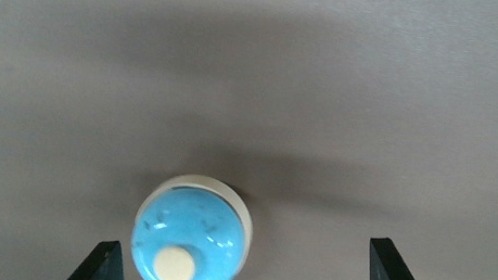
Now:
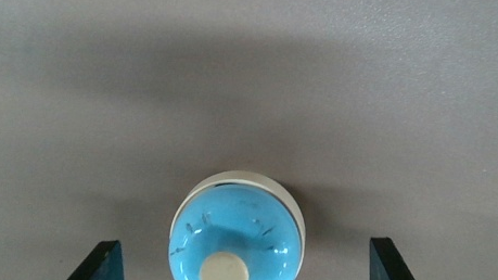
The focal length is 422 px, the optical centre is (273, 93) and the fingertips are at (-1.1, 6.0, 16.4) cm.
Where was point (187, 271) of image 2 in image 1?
[145, 262]
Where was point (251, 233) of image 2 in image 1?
[196, 231]
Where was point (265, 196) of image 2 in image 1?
[212, 198]
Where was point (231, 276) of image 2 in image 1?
[180, 266]
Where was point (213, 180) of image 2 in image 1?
[175, 182]
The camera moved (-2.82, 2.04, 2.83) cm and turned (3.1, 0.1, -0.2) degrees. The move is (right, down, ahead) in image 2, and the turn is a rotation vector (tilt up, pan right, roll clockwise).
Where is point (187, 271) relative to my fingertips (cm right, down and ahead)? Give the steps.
Same point in image 1: (145, 262)
Lens distortion: small
Without the rotation = (145, 262) rotated by (-3.1, -0.1, 0.2) degrees = (141, 289)
Disparity in x = 141 - 187 = -46 px
Pixels from centre = 141 - 273 = -132 px
Depth = (focal length · move right - pixels from centre · move ahead) / disparity = (422 · (-2.82) - (-132) · 2.83) / (-46) = (-1190.04 - (-373.56)) / (-46) = -816.48 / (-46) = 17.7 cm
Right of the camera = (x - centre x) · depth / focal length = (187 - 273) · 17.7 / 422 = -3.6 cm
Down from the camera = (y - centre y) · depth / focal length = (271 - 93) · 17.7 / 422 = 7.5 cm
Offset = (right, down, depth) - fingertips = (-3.6, 7.5, 17.7) - (-1.1, 6.0, 16.4) = (-2.5, 1.5, 1.3) cm
Between the fingers? maybe
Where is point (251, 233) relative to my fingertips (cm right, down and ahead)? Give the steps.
Same point in image 1: (196, 231)
Lens distortion: small
Without the rotation = (196, 231) rotated by (-3.1, -0.1, 0.2) degrees = (193, 257)
Disparity in x = 193 - 251 = -58 px
Pixels from centre = 193 - 273 = -80 px
Depth = (focal length · move right - pixels from centre · move ahead) / disparity = (422 · (-2.82) - (-80) · 2.83) / (-58) = (-1190.04 - (-226.4)) / (-58) = -963.64 / (-58) = 16.6 cm
Right of the camera = (x - centre x) · depth / focal length = (251 - 273) · 16.6 / 422 = -0.9 cm
Down from the camera = (y - centre y) · depth / focal length = (233 - 93) · 16.6 / 422 = 5.5 cm
Offset = (right, down, depth) - fingertips = (-0.9, 5.5, 16.6) - (-1.1, 6.0, 16.4) = (0.2, -0.5, 0.2) cm
Between the fingers? yes
